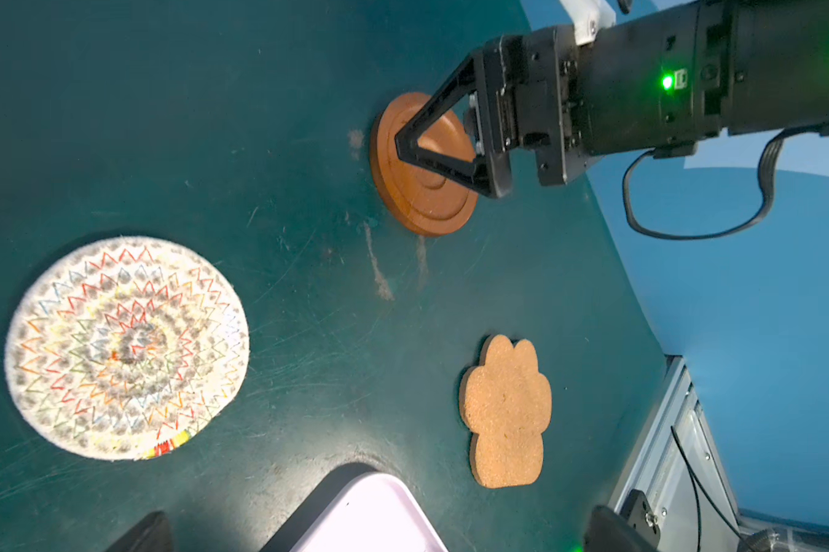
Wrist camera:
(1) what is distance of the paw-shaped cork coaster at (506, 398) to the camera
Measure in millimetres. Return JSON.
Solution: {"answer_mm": 359}
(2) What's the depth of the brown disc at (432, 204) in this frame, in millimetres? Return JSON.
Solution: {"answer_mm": 327}
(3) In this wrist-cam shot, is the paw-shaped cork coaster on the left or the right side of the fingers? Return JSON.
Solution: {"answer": "right"}
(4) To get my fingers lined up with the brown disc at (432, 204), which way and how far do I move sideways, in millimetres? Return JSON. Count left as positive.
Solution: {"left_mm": -47}
